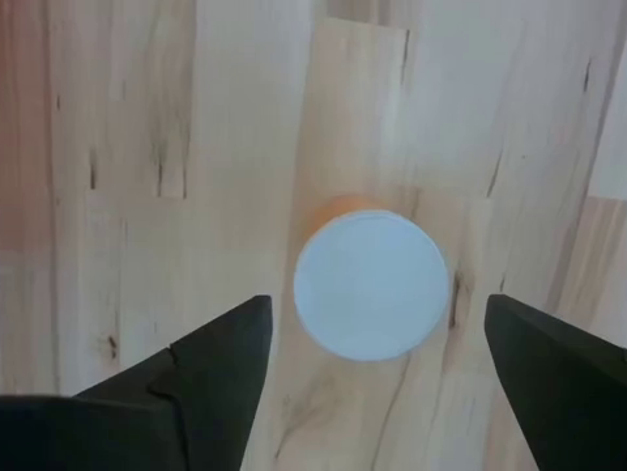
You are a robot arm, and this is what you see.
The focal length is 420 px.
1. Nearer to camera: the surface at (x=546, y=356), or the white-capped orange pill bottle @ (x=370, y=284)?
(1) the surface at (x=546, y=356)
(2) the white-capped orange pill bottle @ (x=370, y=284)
1
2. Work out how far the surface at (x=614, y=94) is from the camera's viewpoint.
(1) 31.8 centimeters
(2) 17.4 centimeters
2
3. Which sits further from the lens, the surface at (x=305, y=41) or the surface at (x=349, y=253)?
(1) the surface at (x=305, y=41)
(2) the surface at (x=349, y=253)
1
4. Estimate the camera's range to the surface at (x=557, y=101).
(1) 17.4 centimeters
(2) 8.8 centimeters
1
